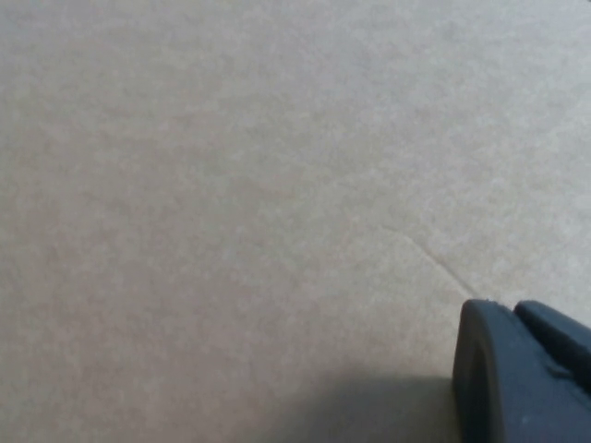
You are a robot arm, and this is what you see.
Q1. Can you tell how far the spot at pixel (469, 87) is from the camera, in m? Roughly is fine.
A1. 0.19 metres from the camera.

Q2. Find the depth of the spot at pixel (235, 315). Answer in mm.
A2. Its depth is about 128 millimetres.

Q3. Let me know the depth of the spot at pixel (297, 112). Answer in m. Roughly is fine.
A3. The spot at pixel (297, 112) sits about 0.17 metres away.

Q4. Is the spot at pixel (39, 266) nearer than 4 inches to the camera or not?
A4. no

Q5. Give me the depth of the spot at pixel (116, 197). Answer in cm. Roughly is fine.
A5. Its depth is about 15 centimetres.

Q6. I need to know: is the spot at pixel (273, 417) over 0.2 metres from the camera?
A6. no

